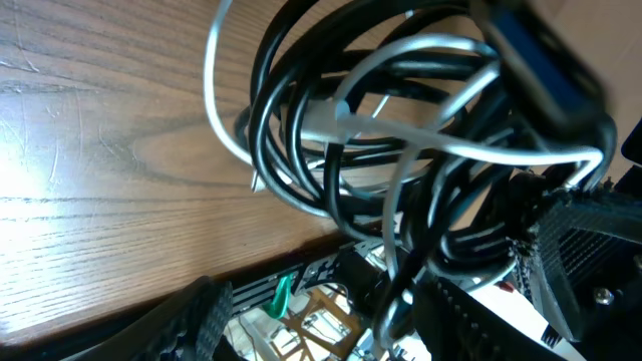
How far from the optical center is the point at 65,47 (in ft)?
0.527

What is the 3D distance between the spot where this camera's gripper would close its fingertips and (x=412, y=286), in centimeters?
3.0

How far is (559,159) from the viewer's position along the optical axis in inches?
3.51

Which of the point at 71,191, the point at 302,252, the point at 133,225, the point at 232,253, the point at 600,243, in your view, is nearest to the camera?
the point at 600,243

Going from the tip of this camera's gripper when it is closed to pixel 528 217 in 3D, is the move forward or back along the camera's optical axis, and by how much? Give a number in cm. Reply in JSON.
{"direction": "forward", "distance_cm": 2.2}

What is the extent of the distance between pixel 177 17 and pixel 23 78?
8.2cm

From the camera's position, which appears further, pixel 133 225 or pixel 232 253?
pixel 232 253

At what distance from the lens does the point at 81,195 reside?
207mm

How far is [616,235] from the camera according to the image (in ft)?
0.421

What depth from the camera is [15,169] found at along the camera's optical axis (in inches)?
6.84

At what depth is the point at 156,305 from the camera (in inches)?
12.42

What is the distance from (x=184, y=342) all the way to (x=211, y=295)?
0.017 metres

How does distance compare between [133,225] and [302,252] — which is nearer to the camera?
[133,225]

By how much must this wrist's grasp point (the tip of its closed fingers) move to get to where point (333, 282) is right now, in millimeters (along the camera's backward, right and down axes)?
(-444, 18, 134)

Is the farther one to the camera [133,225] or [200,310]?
[133,225]

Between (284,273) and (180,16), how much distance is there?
331mm

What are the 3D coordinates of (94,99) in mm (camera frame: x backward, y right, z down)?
(-182, -129, -46)

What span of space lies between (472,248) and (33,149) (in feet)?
0.735

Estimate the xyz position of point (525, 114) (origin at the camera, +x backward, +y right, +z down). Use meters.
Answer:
(-0.086, 0.054, -0.018)

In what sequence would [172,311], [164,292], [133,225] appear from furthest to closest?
[164,292] → [133,225] → [172,311]

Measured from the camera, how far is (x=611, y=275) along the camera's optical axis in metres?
0.140

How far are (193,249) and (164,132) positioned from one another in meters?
0.131

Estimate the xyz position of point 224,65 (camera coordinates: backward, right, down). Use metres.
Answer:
(-0.229, -0.070, -0.081)

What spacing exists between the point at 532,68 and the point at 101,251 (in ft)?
0.917

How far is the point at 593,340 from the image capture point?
0.143m

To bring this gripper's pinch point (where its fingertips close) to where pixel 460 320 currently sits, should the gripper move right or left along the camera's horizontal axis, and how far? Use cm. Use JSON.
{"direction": "right", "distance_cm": 3.2}

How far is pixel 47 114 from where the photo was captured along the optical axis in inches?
6.72
